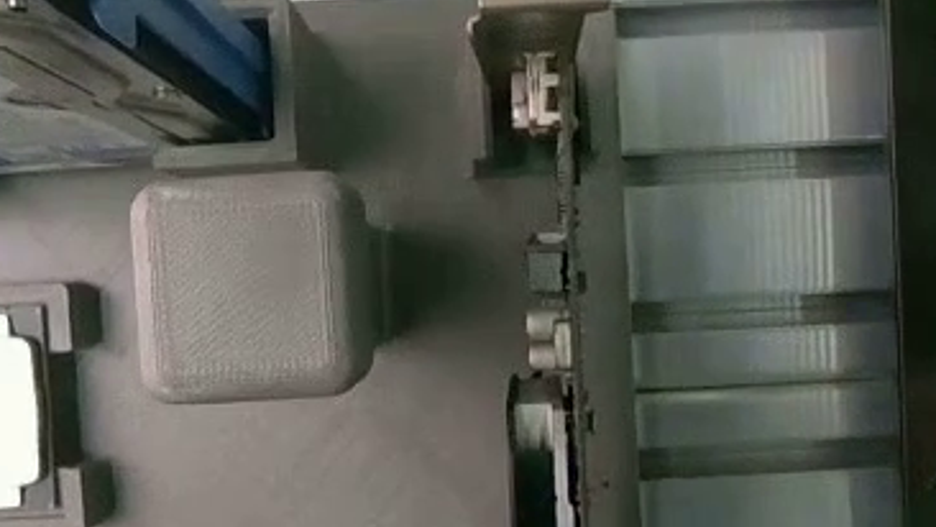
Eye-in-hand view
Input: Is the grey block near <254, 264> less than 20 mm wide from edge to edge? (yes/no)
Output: no
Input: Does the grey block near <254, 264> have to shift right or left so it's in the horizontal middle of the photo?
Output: right
